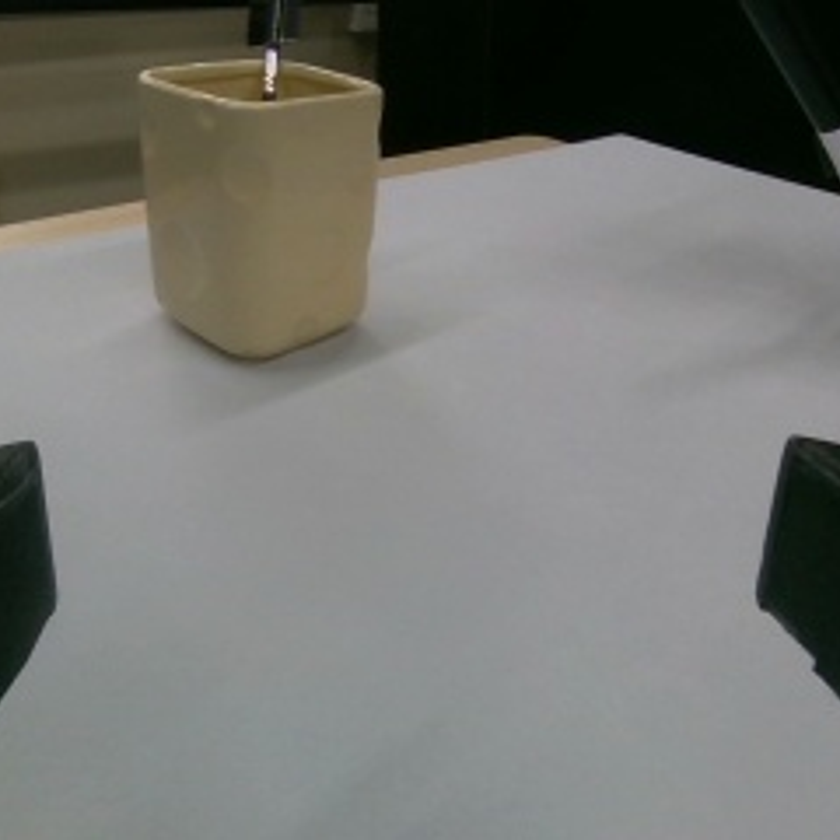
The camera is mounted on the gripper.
Which half of the picture (right or left) would you mask so that the cup stays visible?
a. right b. left
=> a
After a vertical flip (top swapped with bottom), which half of the image would the cup be in, right or left?
a. right b. left
=> b
